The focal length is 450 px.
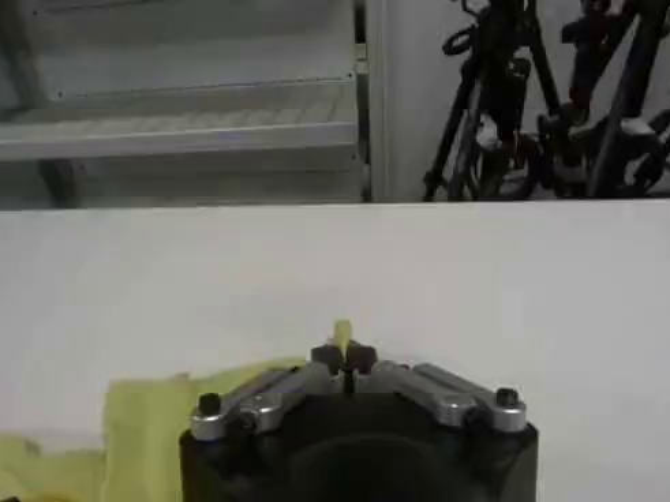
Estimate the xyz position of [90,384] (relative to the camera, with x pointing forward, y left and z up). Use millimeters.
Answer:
(229, 126, -68)

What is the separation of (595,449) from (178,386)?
187mm

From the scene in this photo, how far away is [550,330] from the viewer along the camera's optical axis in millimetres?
234

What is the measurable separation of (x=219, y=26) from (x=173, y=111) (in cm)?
26.8

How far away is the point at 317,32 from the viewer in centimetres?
106.5

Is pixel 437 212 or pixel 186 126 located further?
pixel 186 126

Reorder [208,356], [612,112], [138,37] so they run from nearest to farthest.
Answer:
[208,356], [612,112], [138,37]

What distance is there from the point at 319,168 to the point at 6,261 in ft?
3.022

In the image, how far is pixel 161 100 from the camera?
1080 mm

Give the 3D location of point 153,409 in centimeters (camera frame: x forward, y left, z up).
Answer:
(21.2, 8.6, -7.6)

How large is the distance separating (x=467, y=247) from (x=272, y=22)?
96.0 centimetres

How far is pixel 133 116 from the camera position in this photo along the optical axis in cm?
98.4

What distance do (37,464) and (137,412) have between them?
43 mm

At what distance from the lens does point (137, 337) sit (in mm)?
257

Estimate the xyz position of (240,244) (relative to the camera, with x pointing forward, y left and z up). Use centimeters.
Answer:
(33.8, 7.0, 0.4)

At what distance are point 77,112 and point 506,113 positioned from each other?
961 mm

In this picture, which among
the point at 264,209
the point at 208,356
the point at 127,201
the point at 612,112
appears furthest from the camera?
the point at 127,201

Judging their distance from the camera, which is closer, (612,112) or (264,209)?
(264,209)

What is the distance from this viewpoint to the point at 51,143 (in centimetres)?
88.5

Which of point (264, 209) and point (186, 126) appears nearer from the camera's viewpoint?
point (264, 209)

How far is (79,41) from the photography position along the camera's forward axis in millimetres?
1159

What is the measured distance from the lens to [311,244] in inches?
12.98

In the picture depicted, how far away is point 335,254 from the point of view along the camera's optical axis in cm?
31.6
